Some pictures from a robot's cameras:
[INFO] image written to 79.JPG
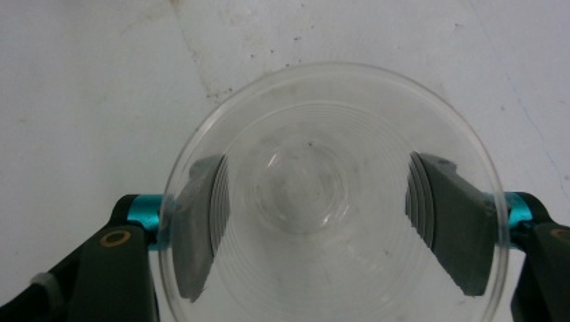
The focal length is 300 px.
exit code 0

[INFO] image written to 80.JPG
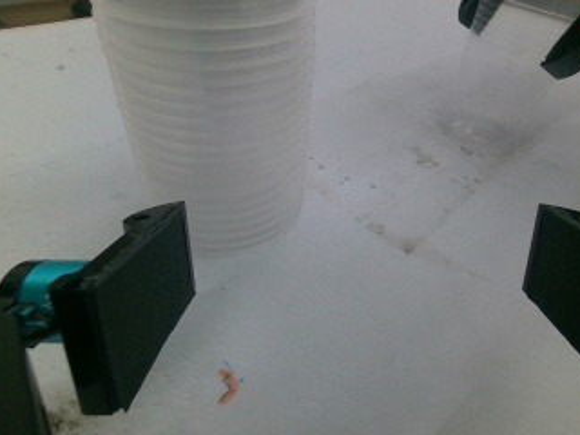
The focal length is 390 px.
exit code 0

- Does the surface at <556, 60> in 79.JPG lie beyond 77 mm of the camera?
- yes
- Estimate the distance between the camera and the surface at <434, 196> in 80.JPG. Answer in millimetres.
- 199 mm
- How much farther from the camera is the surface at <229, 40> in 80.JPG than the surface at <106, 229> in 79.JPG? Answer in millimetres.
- 42 mm
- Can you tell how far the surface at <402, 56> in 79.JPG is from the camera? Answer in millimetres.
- 163 mm
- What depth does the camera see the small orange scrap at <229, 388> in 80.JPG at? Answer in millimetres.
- 125 mm
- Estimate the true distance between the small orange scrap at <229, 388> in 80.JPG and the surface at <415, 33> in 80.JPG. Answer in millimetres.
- 400 mm
